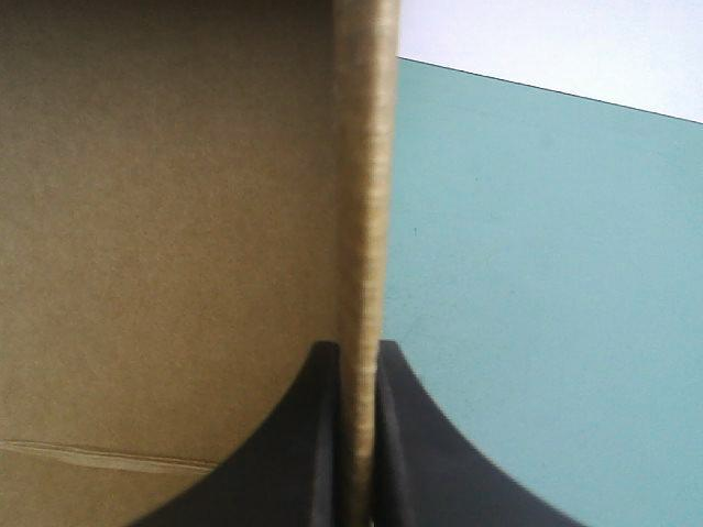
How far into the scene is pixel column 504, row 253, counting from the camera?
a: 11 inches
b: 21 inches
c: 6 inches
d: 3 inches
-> b
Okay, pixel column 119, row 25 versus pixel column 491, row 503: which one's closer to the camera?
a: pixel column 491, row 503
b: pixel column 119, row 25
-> a
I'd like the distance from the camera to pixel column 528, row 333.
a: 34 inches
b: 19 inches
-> b
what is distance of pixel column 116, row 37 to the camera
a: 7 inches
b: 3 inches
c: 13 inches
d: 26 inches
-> a
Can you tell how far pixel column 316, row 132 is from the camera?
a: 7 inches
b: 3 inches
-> a
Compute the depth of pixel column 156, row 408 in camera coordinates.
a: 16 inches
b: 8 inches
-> b
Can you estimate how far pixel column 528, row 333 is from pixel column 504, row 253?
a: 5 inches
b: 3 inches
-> b
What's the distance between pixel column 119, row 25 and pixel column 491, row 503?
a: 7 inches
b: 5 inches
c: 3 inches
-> a
